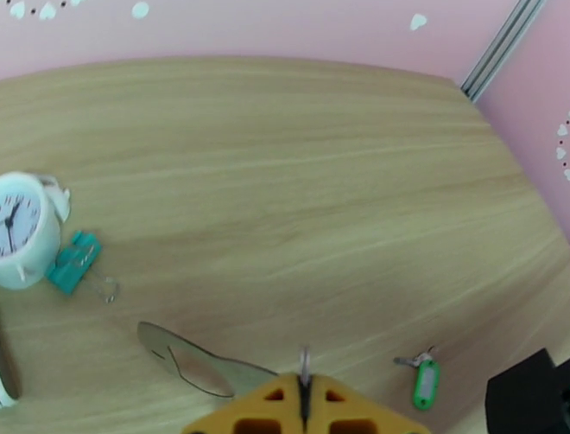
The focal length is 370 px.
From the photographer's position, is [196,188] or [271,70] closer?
[196,188]

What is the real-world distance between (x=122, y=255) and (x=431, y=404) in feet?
0.966

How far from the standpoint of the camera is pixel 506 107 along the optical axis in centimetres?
65.9

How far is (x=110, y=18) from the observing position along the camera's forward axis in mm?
364

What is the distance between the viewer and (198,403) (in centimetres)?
22.8

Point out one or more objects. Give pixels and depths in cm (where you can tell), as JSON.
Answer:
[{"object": "wood-grain worktop", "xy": [296, 183], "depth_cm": 37.3}, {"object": "flat mauve D-shaped keyring", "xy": [197, 362]}]

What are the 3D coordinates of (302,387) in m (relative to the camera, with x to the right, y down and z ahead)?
(0.004, 0.042, 0.082)

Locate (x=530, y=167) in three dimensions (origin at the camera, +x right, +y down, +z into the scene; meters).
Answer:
(0.516, -0.104, 0.626)

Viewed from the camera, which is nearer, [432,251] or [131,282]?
[131,282]

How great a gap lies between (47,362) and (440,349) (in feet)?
1.118

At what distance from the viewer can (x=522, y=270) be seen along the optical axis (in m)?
0.405

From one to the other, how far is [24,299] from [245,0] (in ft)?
1.421

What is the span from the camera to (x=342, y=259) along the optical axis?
0.335 m

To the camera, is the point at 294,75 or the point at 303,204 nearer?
the point at 303,204

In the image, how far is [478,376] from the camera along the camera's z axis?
29.8 centimetres

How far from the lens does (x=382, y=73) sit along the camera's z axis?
58.2 centimetres

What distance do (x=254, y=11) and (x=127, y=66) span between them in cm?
18.7

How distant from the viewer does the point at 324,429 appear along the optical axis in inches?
2.58
